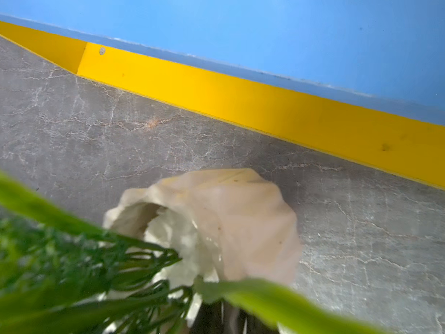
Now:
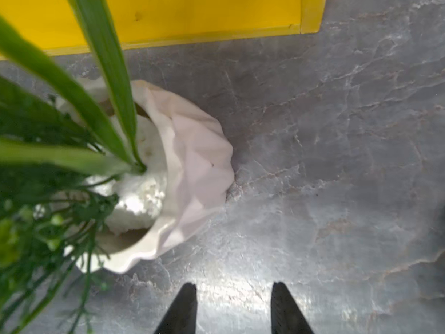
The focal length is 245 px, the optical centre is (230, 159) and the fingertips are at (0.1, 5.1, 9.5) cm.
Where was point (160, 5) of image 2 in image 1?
[410, 147]
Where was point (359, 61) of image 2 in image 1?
out of view
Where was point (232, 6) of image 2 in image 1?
out of view
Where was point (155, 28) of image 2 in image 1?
[396, 162]
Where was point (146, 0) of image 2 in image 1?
[397, 138]
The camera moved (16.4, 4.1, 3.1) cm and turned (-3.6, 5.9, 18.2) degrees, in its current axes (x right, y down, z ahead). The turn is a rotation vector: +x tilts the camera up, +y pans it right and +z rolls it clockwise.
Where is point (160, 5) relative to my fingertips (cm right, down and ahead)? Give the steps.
Same point in image 1: (410, 147)
Lens distortion: small
Without the rotation = (410, 147) rotated by (3.6, -5.9, -18.2) degrees = (362, 84)
Parallax in x = 362 - 160 = 202 px
Pixels from centre = 362 - 230 = 132 px
Depth = (focal length · move right - pixels from centre · move ahead) / parallax = (245 · 16.4 - 132 · 3.1) / 202 = (4018 - 409.2) / 202 = 3608.8 / 202 = 17.9 cm
Right of the camera ≈ -5.2 cm
Down from the camera ≈ -10.5 cm
From the fingertips = (right, down, depth) - fingertips = (-5.2, -10.5, 17.9) - (0.1, 5.1, 9.5) = (-5.3, -15.6, 8.4) cm
Between the fingers? no
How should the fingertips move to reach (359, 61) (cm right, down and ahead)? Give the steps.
Same point in image 1: out of view, so can't triangulate
Depth ≈ 15.7 cm
Right of the camera ≈ 8.2 cm
Down from the camera ≈ -5.9 cm
From the fingertips = (right, down, depth) - fingertips = (8.2, -5.9, 15.7) - (0.1, 5.1, 9.5) = (8.1, -11.0, 6.2) cm
Between the fingers? no
